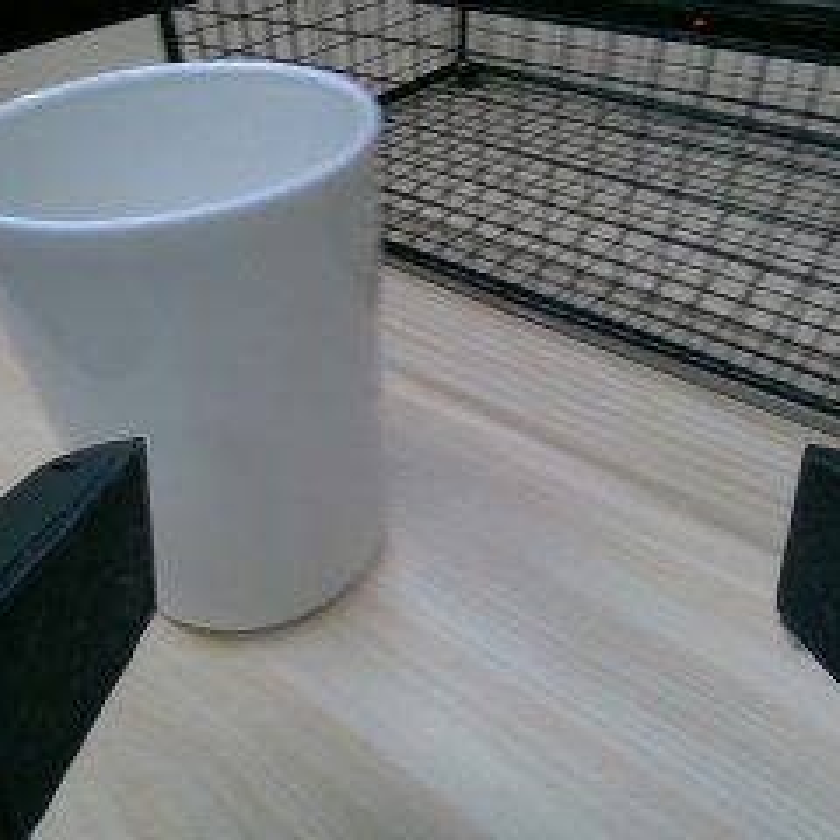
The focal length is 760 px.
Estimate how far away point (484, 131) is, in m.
0.385
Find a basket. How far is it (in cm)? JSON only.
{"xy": [796, 194], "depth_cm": 32.4}
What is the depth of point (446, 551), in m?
0.187
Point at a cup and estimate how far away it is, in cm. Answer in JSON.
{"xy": [159, 190], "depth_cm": 15.9}
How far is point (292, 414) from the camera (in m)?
0.133
